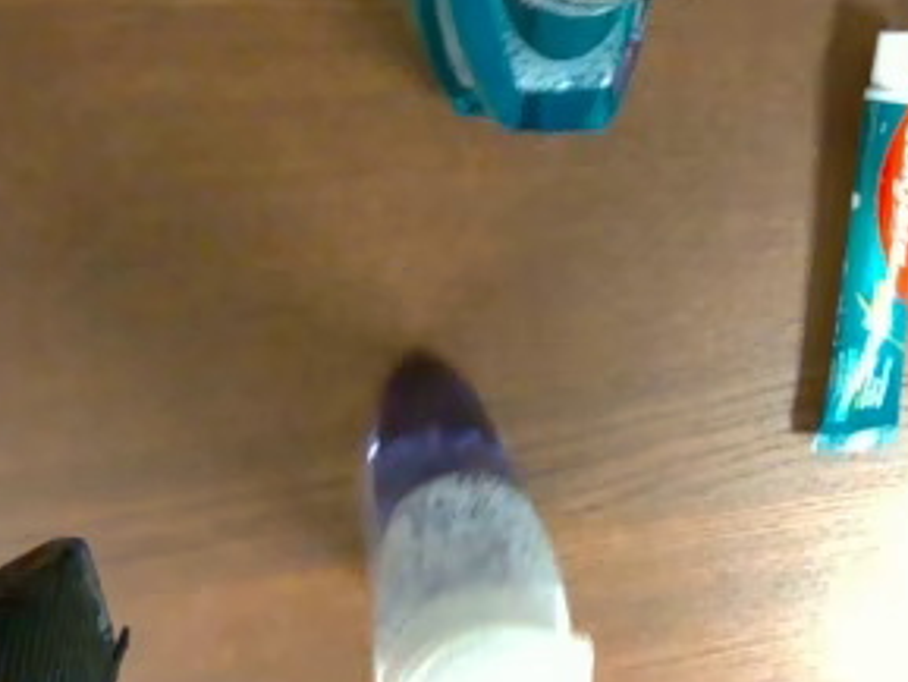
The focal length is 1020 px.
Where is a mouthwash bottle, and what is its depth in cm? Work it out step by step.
Pixel: (482, 652)
Edge pixels: (375, 594), (558, 568)
Size in the image = sqrt((558 - 375)^2 + (594 - 568)^2) = 185 px
Real size: about 4.3 cm
Distance = focal length * real size / size in the image = 1020 * 4.3 / 185 = 23.7 cm
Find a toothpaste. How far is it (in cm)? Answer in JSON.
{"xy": [878, 262], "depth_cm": 34.1}
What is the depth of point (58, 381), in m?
0.301
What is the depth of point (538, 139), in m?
0.326
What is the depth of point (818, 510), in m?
0.368
